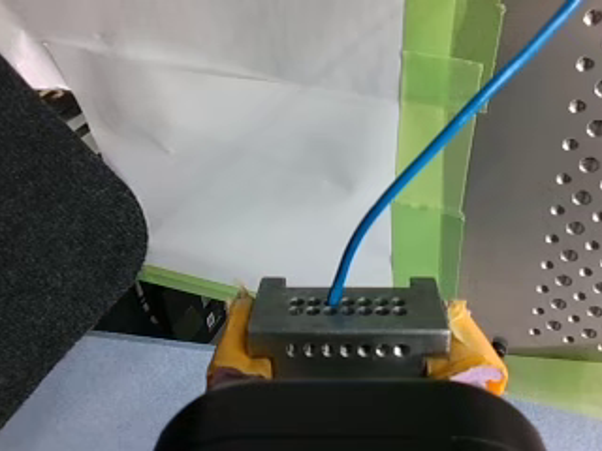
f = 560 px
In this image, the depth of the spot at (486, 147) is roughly 28 centimeters.
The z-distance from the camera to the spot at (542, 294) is 33 centimeters.
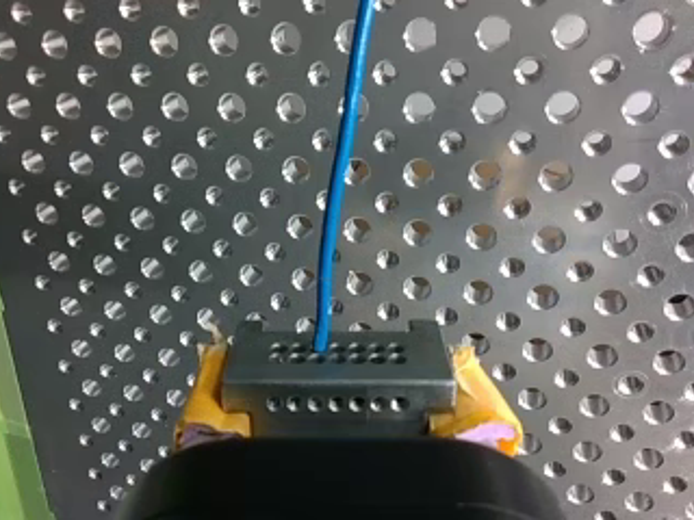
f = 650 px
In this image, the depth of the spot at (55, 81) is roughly 22 centimeters.
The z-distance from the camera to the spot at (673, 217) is 19 centimeters.
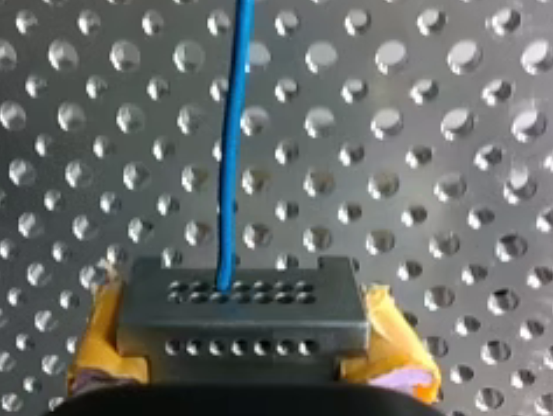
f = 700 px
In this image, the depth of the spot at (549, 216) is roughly 22 centimeters.
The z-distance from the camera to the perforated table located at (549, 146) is 21 centimeters.
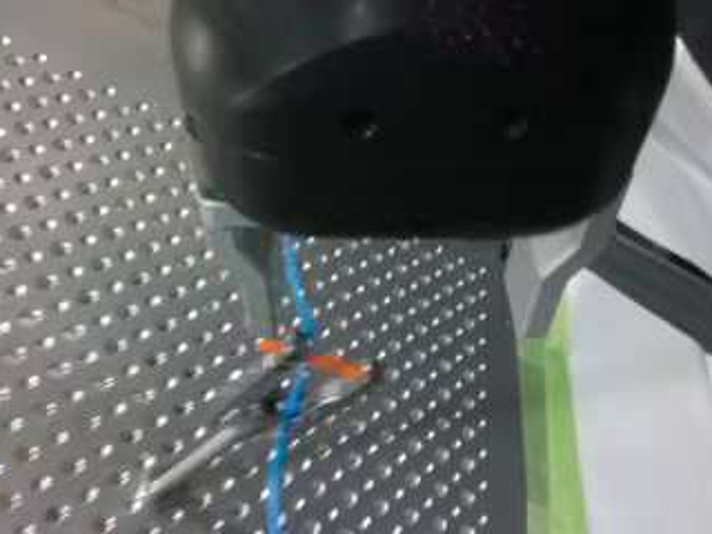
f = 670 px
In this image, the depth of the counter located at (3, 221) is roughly 33 centimeters.
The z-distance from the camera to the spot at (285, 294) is 40 centimeters.
